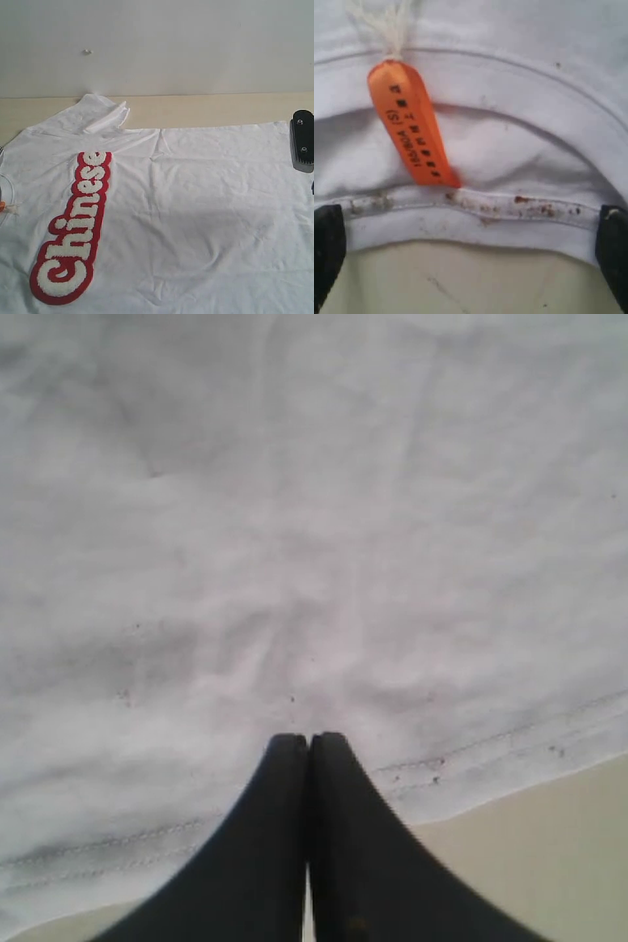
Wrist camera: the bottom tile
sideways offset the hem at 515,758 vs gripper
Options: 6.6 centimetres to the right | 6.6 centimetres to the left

6.6 centimetres to the right

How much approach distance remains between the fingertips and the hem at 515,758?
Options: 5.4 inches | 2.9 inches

2.9 inches

